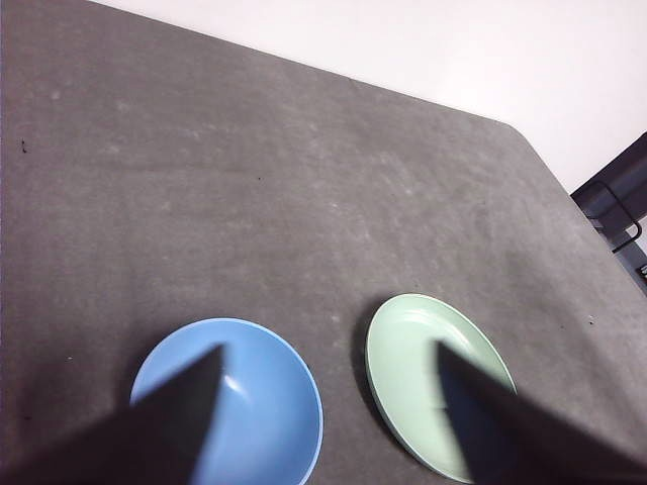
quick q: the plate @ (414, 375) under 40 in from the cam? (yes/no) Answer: yes
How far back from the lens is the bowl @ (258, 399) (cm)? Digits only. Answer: 36.9
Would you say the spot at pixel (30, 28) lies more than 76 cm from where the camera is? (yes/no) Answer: no
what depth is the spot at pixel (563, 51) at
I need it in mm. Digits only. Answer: 992
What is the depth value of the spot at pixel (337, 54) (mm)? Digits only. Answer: 798
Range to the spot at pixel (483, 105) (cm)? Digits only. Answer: 105.1
